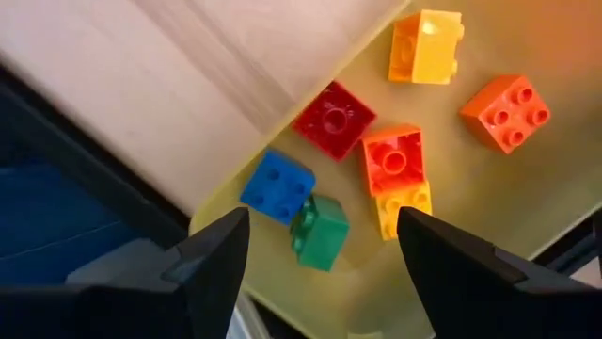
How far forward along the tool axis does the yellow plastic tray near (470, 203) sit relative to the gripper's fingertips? That'd be 8.3 cm.
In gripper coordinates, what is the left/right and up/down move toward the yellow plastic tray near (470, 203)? The gripper should go 10.1 cm right and 3.5 cm down.
